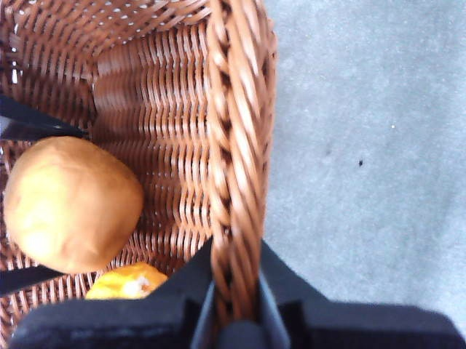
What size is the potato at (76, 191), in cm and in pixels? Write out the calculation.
True span ≈ 6.2 cm
Edge pixels: (37, 260), (101, 149)
Span in pixels = √((101 − 37)² + (260 − 149)²) = 128 px
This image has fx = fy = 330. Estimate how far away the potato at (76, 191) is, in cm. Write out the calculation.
Distance from the camera = focal length × true span ÷ span in pixels = 330 × 6.2 ÷ 128 = 16.0 cm
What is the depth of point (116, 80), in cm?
21.3
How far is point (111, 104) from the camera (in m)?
0.216
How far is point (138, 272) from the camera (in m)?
0.172
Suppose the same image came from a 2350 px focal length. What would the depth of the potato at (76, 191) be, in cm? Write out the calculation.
Distance from the camera = focal length × true span ÷ span in pixels = 2350 × 6.2 ÷ 128 = 113.8 cm
